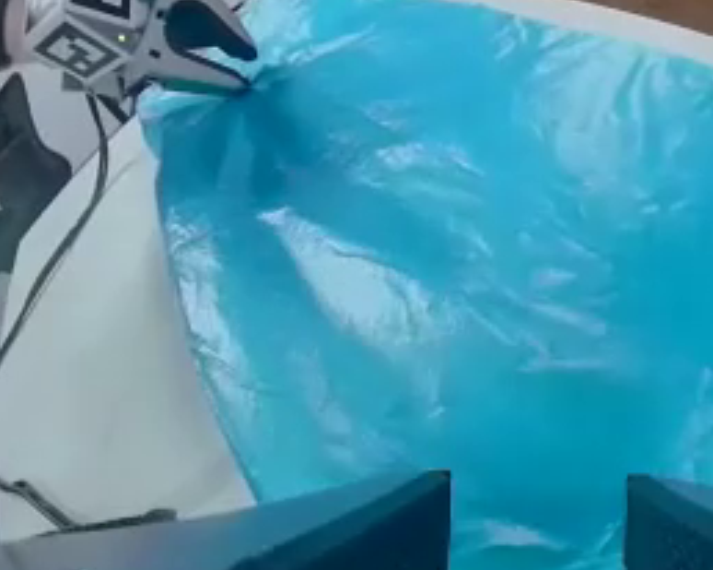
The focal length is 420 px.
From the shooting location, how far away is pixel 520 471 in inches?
4.71

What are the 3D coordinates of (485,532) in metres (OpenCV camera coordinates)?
(0.034, 0.079, 0.118)

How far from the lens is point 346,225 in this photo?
0.218 meters

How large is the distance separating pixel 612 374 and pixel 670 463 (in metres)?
0.034

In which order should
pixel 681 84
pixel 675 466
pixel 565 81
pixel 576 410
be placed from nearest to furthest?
pixel 675 466 < pixel 576 410 < pixel 681 84 < pixel 565 81

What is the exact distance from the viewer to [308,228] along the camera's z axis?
0.766ft

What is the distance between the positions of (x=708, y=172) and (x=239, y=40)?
41.3 cm

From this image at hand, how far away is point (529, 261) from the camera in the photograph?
0.151m

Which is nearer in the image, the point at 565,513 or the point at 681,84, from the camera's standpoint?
the point at 565,513

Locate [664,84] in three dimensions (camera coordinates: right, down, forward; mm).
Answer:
(144, -104, 155)

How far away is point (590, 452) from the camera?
0.360 feet

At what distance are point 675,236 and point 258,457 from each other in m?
0.193

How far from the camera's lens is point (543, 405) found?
123 millimetres

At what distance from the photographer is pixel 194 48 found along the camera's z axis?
40.7cm

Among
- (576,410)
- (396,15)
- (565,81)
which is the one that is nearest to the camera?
(576,410)

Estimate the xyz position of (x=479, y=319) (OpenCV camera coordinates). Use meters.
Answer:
(0.044, 0.013, 0.149)

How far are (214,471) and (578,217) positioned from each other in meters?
0.196

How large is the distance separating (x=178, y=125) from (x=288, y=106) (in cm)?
14.5

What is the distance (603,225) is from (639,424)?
0.079 metres

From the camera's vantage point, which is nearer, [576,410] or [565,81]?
[576,410]

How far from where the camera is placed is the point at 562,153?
0.550ft

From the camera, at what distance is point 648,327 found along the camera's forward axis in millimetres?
115

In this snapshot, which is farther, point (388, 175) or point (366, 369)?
point (388, 175)
